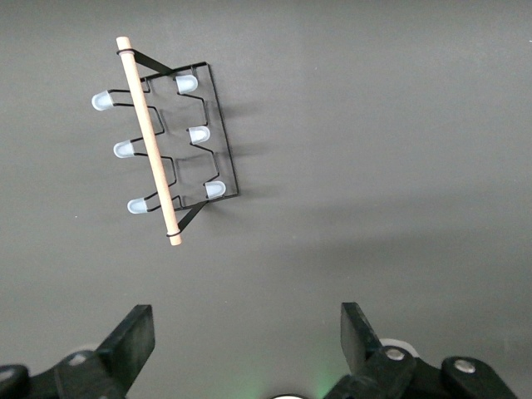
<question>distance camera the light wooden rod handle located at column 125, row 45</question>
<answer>0.354 meters.</answer>
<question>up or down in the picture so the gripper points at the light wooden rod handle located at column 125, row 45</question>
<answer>Up.</answer>
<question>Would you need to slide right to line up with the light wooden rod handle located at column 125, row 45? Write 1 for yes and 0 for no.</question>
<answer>0</answer>
